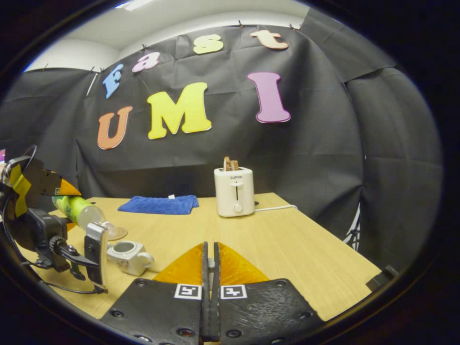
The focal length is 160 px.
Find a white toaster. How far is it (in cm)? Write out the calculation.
Position in the image: (234, 181)
Edges: (215, 193), (253, 190)
Size in the image = √((253 - 215)² + (193 - 190)²) = 38 px
Physical size ≈ 12.4 cm
Distance from the camera = focal length · physical size / size in the image = 160 · 12.4 / 38 = 52.2 cm
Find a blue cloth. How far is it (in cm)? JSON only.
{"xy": [142, 205], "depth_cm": 67.5}
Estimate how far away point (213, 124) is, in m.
0.703
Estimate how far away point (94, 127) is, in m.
0.919
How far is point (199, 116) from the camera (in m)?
0.711
